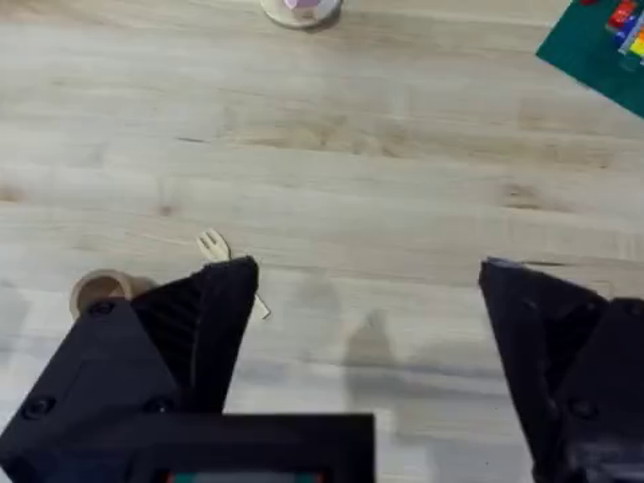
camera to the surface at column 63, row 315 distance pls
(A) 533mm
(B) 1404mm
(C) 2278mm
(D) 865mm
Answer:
A
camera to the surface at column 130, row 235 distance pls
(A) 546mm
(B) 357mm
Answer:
A
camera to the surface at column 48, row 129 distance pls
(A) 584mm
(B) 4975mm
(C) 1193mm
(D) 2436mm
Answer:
A
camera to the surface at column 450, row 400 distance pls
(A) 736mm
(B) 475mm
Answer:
B
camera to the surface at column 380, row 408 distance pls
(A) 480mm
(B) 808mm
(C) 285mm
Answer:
A
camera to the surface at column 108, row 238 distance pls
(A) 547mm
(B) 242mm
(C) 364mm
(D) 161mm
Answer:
A
